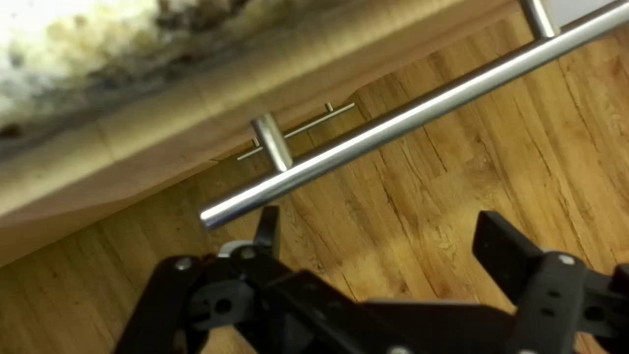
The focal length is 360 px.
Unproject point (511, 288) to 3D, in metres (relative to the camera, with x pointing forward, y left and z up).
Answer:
(0.133, -0.072, -0.041)

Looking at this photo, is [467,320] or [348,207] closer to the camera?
[467,320]

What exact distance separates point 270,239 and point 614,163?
125.3 centimetres

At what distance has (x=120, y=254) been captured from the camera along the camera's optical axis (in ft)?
3.02

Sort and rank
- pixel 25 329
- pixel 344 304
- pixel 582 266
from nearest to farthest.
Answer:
pixel 344 304 < pixel 582 266 < pixel 25 329

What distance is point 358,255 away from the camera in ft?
3.02

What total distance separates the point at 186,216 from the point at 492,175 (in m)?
0.82

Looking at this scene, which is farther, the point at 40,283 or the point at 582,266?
the point at 40,283

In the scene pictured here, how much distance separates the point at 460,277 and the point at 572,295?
3.143 feet

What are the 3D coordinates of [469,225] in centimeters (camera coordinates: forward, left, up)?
(96.5, -41.3, -12.7)

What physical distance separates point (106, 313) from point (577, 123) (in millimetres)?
1358

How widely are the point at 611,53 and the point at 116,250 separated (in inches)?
56.61

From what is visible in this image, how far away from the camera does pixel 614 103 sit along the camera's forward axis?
40.18 inches

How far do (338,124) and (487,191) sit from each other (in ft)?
1.46

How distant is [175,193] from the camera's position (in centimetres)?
94.4

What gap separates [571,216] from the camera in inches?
39.82

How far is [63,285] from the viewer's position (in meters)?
0.90

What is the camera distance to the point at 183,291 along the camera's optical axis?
0.10m

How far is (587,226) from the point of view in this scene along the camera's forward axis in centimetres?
101.9

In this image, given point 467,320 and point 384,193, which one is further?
point 384,193

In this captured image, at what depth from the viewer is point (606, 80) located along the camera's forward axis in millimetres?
1012

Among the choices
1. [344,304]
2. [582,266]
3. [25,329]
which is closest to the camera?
[344,304]

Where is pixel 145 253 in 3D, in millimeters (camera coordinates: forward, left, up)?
(931, 437, -194)
